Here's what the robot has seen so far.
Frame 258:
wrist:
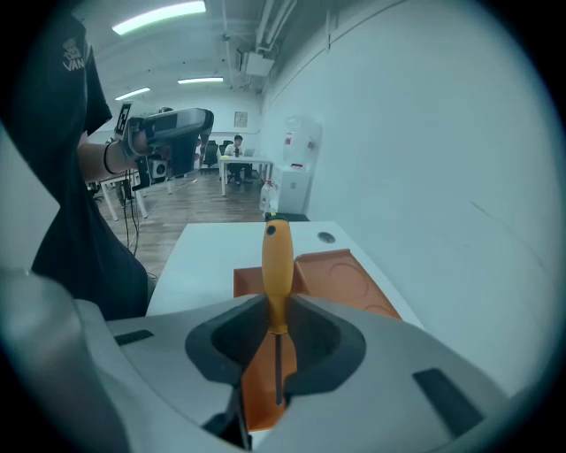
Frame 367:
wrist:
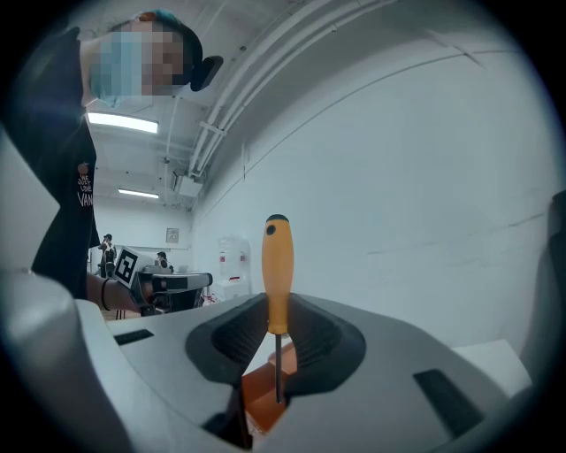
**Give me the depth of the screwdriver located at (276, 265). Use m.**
~0.104 m

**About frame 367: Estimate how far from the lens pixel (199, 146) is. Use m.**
~1.646 m

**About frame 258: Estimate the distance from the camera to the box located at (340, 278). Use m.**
~0.230 m

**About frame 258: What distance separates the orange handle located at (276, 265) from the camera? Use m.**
~0.104 m

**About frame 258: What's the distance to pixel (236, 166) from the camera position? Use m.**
~3.116 m

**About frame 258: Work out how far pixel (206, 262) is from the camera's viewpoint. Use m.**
~0.306 m

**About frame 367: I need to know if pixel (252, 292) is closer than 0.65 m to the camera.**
no

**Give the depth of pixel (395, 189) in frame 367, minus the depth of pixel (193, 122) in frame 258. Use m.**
0.403 m

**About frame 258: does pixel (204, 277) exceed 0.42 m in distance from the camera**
no

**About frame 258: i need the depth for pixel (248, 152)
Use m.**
~2.699 m

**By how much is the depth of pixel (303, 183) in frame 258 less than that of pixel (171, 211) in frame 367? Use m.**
2.516 m

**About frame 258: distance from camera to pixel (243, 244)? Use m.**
~0.384 m

